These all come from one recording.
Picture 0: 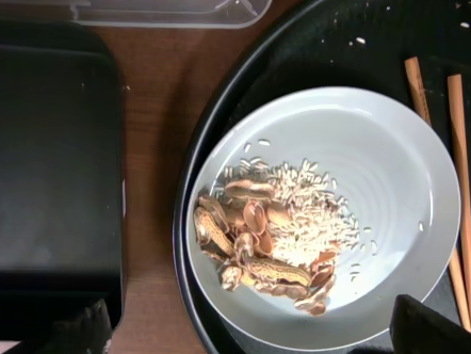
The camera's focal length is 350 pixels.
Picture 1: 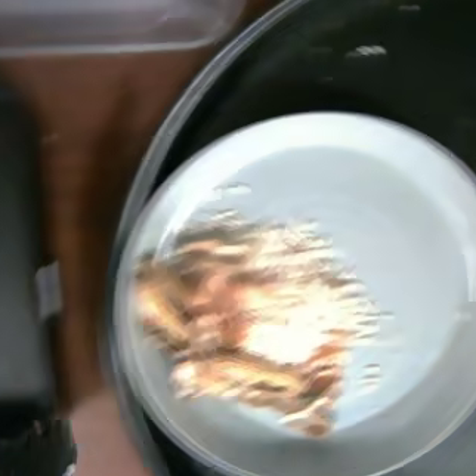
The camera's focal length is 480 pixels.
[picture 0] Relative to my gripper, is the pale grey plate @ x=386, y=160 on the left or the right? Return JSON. {"estimate": "right"}
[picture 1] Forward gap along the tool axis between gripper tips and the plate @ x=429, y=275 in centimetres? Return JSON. {"estimate_cm": 15.2}
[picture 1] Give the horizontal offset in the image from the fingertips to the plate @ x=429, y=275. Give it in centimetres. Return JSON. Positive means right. {"right_cm": 6.2}
